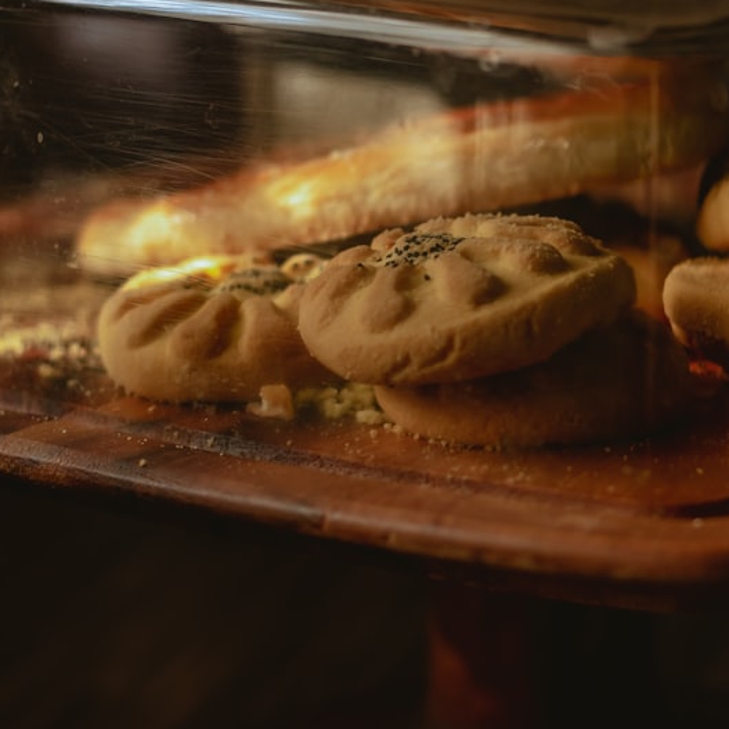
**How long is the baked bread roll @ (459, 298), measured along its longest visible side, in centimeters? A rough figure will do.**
around 8 cm

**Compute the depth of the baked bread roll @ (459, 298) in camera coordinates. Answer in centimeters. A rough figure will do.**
It's 50 cm away.

